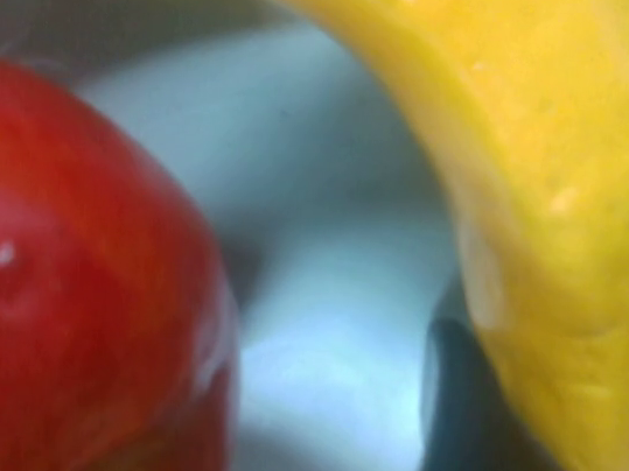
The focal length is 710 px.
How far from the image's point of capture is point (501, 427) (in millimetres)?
83

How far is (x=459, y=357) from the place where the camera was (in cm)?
10.1

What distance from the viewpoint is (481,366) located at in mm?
98

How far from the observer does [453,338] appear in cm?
10.8

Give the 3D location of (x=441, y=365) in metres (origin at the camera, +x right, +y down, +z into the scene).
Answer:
(0.018, 0.018, 0.100)

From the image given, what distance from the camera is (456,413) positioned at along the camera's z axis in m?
0.086

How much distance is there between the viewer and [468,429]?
82 mm

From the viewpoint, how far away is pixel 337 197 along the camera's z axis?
0.412 ft

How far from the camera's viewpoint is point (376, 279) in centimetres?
12.9

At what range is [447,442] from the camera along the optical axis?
79 mm
